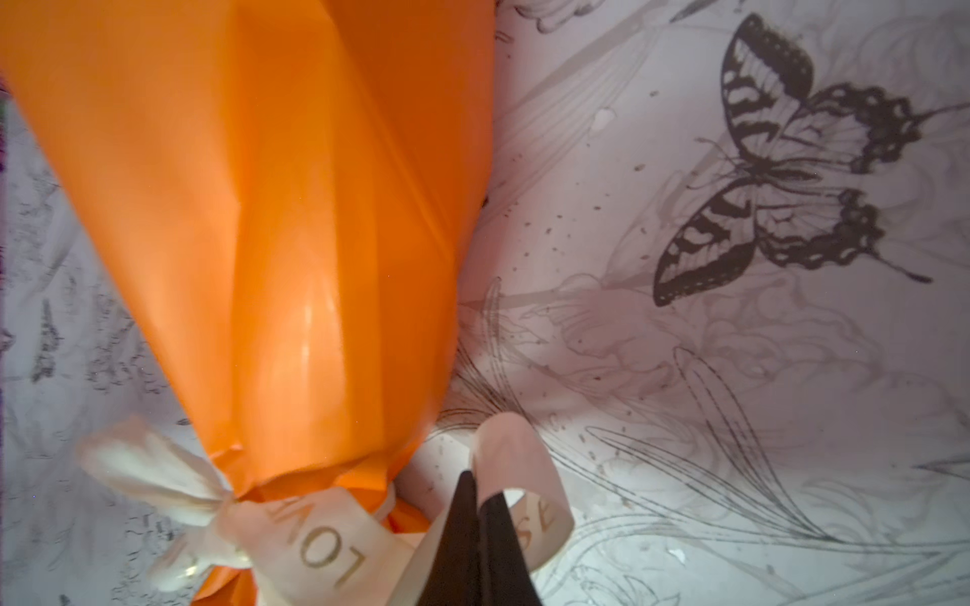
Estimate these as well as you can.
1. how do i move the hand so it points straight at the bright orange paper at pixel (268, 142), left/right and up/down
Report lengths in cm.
left: 4.3, up: 8.2
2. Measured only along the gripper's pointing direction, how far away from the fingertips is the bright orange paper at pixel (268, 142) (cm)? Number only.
1.8
